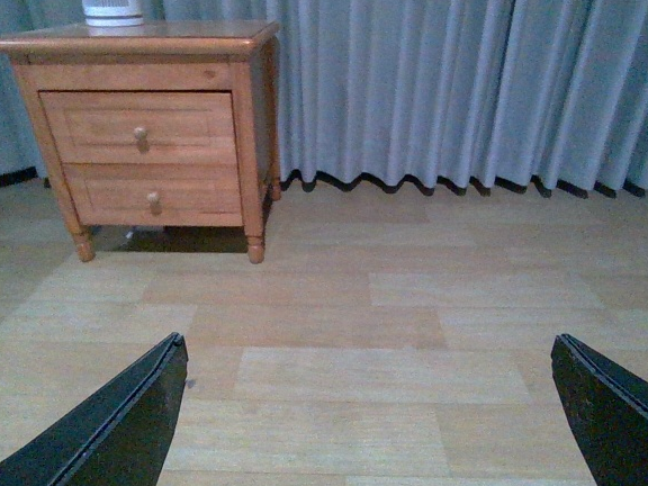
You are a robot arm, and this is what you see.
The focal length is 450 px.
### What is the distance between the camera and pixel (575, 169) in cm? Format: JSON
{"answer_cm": 132.2}

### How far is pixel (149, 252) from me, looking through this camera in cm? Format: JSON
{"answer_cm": 113.7}

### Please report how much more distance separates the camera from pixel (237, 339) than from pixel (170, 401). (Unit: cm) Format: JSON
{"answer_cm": 79.2}

